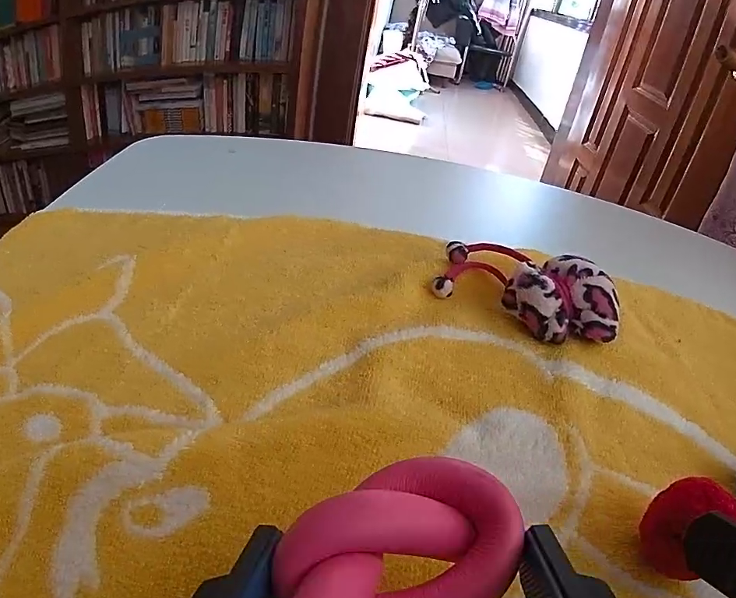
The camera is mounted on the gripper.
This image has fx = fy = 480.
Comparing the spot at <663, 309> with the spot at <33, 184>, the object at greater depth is the spot at <33, 184>.
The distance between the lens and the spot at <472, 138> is 287 centimetres.
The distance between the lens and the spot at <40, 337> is 21 centimetres.
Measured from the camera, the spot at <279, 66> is 129 centimetres away.
